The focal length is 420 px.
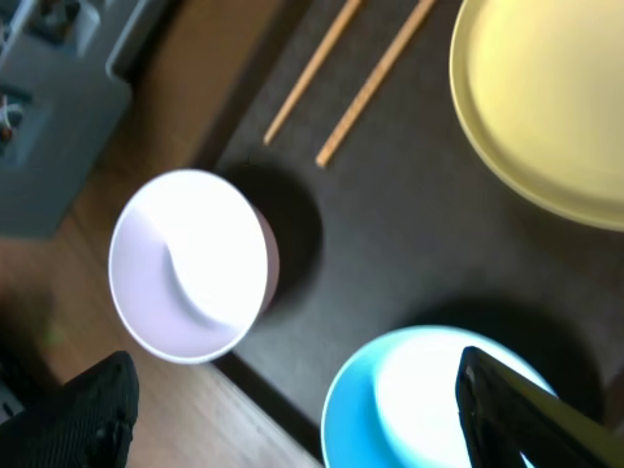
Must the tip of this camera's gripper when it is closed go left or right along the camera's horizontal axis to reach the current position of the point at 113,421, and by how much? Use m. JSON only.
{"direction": "left", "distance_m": 0.036}

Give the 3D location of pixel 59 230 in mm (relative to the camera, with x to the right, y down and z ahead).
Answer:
(-226, -3, 363)

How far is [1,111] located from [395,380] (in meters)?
0.341

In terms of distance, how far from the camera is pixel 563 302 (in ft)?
0.775

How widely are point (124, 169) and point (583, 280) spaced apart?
0.331 m

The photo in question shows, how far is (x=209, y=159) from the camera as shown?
0.313m

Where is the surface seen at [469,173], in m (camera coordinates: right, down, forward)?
(0.093, -0.036, 0.254)

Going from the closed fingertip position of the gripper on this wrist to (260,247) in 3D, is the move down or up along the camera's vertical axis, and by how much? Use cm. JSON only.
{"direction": "up", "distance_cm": 2.6}

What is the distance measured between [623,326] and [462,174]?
11.5 cm

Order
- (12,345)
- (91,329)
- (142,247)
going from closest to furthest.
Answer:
(142,247) → (91,329) → (12,345)

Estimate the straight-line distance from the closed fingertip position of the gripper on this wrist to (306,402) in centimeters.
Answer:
20.2

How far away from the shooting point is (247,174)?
0.302m

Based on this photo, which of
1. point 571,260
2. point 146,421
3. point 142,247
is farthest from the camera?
point 146,421

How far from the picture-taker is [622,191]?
22.7cm

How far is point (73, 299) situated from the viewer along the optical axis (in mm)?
354

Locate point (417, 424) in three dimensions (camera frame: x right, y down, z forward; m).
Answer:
(0.063, 0.114, 0.255)

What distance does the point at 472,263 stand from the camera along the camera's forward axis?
25.2 centimetres

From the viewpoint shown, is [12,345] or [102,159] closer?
[102,159]

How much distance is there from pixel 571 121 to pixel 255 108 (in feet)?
0.644

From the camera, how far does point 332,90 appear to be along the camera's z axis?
0.931ft

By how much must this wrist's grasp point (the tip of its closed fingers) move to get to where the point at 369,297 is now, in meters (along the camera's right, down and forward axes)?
(0.042, 0.006, 0.176)

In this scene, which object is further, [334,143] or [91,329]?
[91,329]

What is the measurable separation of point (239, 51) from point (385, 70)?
11.3 cm

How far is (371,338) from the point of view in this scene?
26.9 centimetres

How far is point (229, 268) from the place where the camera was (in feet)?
0.979

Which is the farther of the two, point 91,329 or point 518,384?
point 91,329

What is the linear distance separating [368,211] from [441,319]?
7.9cm
